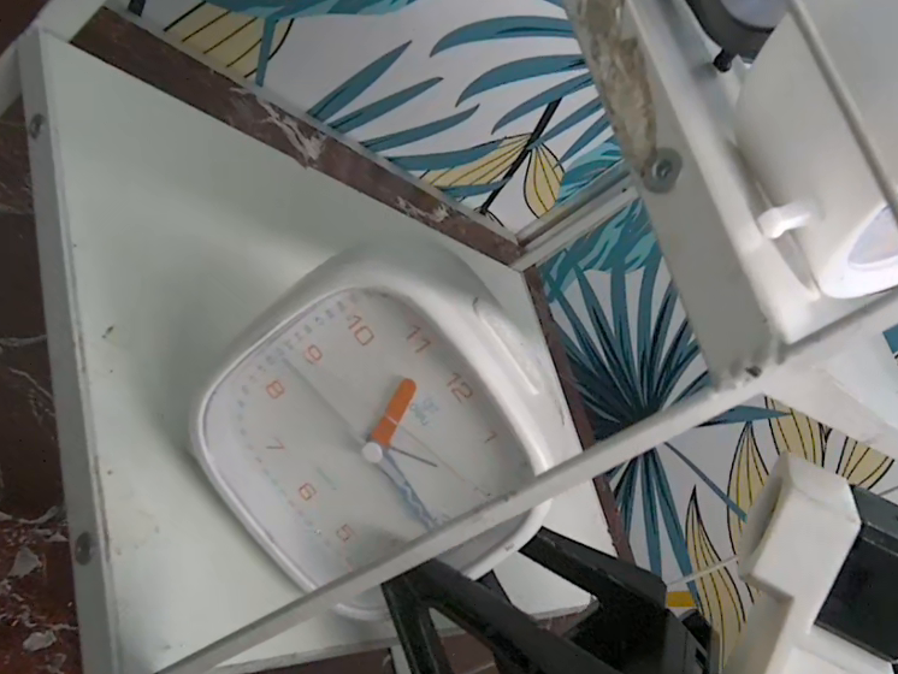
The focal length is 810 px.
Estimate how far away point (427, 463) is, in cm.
23.9
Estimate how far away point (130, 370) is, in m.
0.235
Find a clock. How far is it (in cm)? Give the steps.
Position in the image: (382, 407)
Edge pixels: (226, 503), (508, 318)
Span in the image = sqrt((508 - 226)^2 + (503 - 318)^2) = 337 px
Actual span: about 9.8 cm
Depth = focal length * actual span / span in the image = 810 * 9.8 / 337 = 23.6 cm
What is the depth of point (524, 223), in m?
1.017
